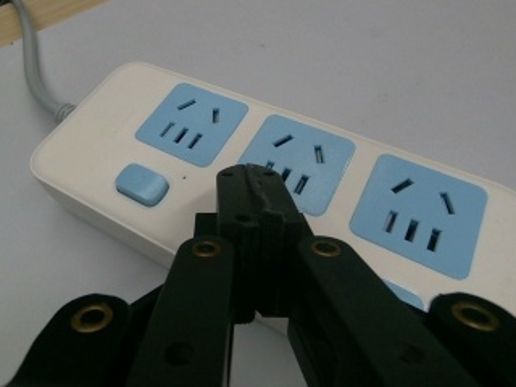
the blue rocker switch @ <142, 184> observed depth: 12.0 centimetres
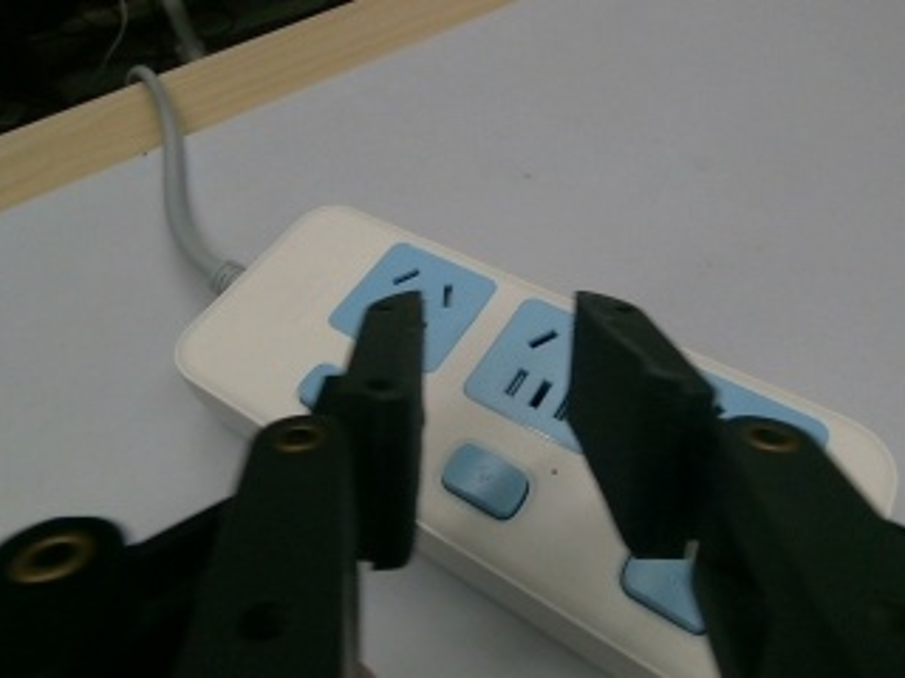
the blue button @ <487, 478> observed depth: 13.2 centimetres
